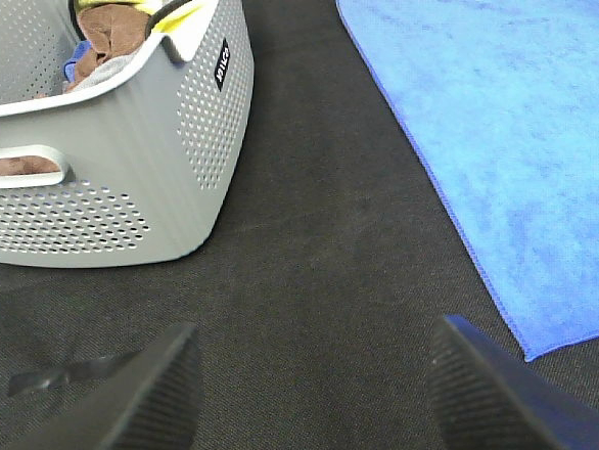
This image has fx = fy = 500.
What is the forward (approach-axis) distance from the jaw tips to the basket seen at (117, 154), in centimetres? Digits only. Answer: 23.3
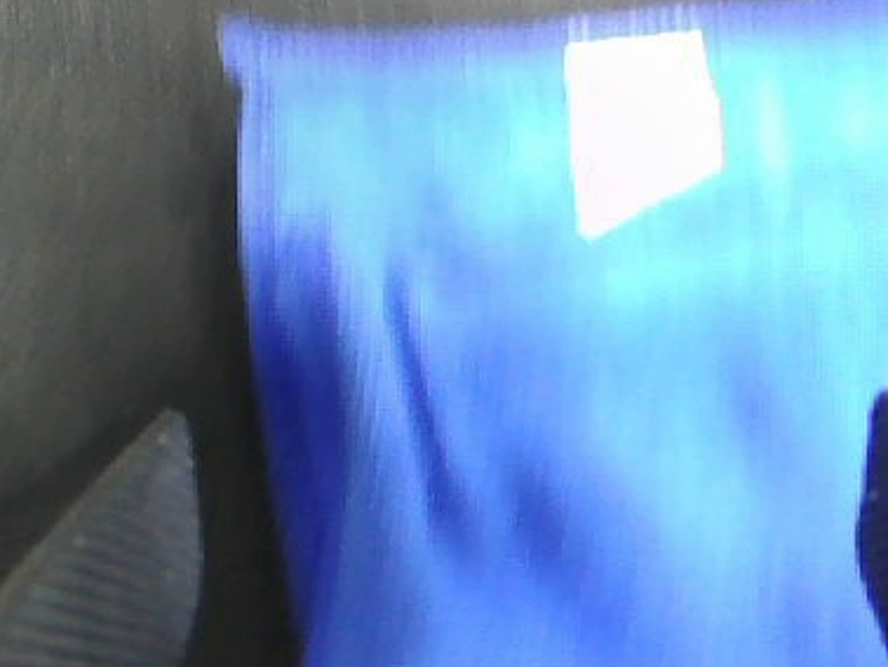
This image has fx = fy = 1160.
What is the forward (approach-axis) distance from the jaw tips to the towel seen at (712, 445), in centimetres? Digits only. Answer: 5.4
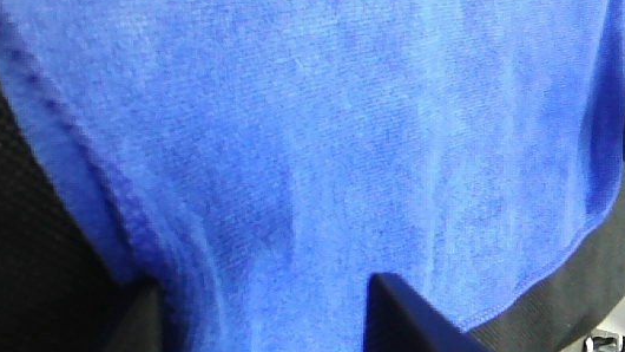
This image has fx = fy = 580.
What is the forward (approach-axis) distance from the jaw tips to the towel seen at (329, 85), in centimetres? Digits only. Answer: 4.4
